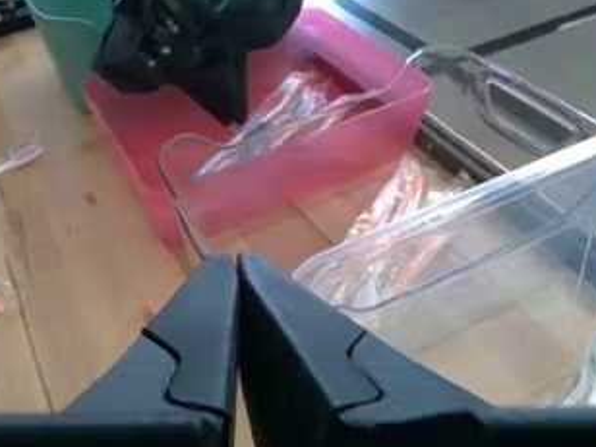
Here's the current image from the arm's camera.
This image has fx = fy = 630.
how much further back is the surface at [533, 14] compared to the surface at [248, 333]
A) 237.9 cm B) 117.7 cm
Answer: A
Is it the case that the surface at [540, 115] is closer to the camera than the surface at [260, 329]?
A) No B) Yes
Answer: A
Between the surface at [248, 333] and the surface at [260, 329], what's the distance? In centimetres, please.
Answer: 0.5 cm
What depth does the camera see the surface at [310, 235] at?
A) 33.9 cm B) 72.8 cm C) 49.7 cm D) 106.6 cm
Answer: C
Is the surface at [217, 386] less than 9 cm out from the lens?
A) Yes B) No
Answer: A
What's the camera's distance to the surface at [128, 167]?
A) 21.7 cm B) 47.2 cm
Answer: B
